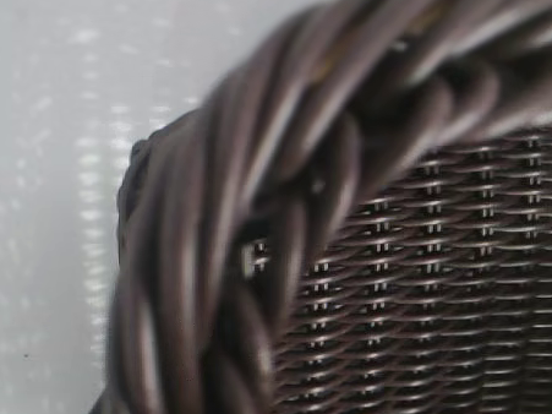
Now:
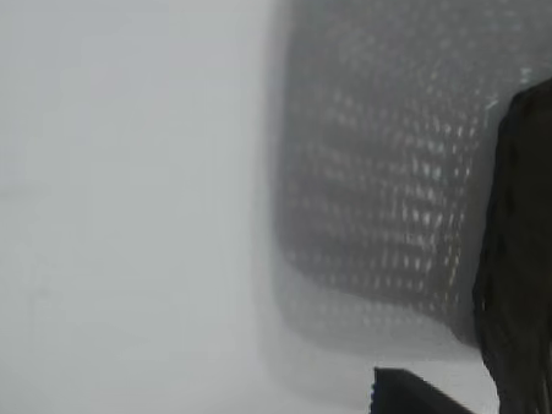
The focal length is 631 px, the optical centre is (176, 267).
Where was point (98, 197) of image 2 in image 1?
out of view
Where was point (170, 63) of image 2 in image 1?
out of view
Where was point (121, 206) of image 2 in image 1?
out of view
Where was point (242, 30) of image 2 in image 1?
out of view
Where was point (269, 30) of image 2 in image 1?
out of view
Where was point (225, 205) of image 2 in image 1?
out of view
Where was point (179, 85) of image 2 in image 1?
out of view
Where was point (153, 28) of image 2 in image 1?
out of view
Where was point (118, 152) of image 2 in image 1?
out of view
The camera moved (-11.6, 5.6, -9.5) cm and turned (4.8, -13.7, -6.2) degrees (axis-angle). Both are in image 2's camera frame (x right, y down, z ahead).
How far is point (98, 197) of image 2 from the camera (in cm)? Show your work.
Same point in image 1: out of view, so can't triangulate
Depth ≈ 29.1 cm
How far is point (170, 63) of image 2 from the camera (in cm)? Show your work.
Same point in image 1: out of view, so can't triangulate
Depth ≈ 28.1 cm
